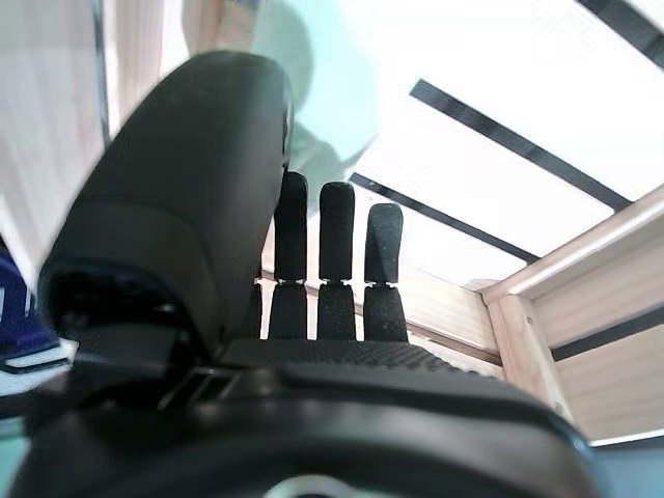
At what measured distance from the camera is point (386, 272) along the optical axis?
13.2 centimetres

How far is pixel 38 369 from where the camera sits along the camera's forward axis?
1.682 feet

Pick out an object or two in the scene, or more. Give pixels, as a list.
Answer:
- pale green cabbage (312, 92)
